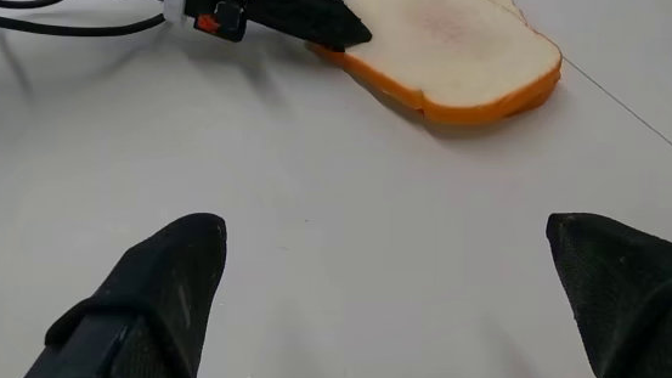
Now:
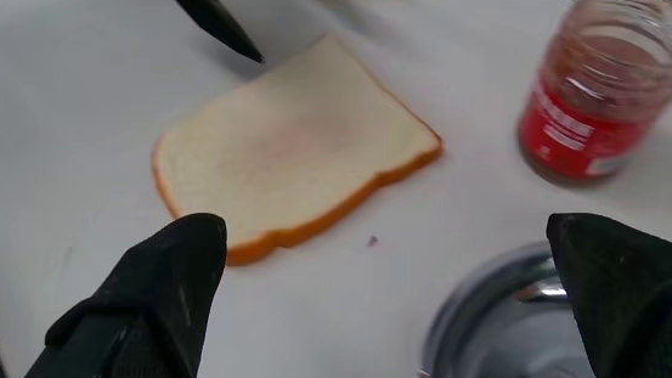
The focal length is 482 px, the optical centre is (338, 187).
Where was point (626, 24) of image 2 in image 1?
out of view
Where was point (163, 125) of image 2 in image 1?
hidden
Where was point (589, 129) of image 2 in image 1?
out of view
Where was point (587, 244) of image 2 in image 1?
on the gripper
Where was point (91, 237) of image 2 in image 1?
out of view
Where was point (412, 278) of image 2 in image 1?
out of view
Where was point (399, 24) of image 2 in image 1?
[505, 178]
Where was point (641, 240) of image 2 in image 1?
on the gripper
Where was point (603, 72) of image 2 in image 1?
out of view
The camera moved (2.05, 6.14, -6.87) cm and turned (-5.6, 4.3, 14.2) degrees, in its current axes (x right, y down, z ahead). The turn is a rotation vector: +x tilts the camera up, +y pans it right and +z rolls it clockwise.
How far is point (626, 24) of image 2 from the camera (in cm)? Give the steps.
Same point in image 1: out of view, so can't triangulate
Depth ≈ 20.0 cm
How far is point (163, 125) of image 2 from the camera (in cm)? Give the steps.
Same point in image 1: hidden, so can't triangulate
Depth ≈ 28.5 cm
